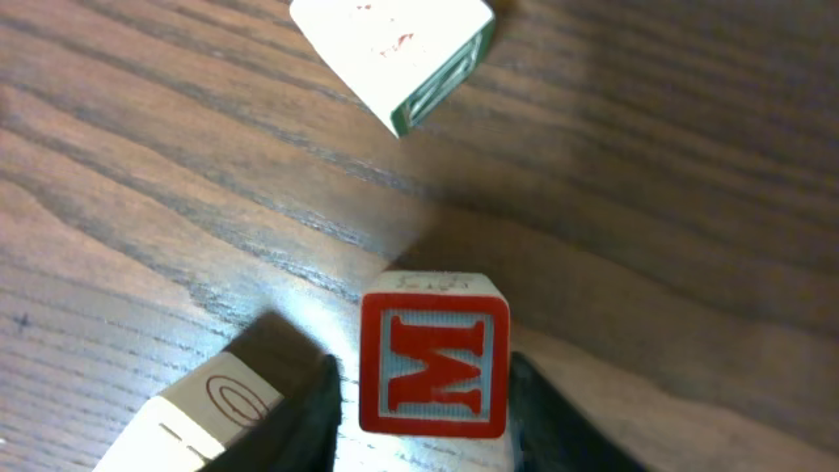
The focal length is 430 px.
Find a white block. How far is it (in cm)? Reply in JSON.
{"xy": [400, 46], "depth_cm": 8.2}
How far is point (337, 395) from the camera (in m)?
0.088
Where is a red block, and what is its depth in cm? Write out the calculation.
Pixel: (435, 314)
Endpoints: (361, 352), (509, 356)
Size in pixels = √((509 - 361)² + (356 - 352)²) = 148 px
Real size ≈ 2.9 cm
Distance = focal length × real size / size in pixels = 430 × 2.9 / 148 = 8.4 cm
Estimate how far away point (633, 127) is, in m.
0.111
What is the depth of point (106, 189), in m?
0.118
